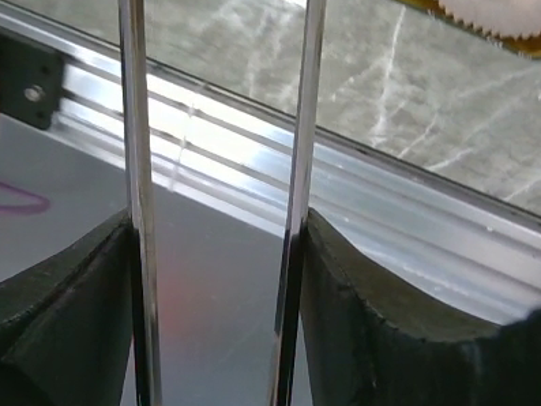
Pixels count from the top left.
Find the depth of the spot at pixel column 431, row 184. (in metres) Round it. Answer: 0.37 metres or so.
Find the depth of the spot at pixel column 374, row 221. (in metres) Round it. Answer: 0.40 metres or so.
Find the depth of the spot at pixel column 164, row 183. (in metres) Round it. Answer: 0.43 metres or so.
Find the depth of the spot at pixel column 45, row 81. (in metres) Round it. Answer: 0.40 metres or so.
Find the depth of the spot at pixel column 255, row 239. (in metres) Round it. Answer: 0.43 metres or so.
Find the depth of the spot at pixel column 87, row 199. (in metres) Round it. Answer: 0.46 metres or so.
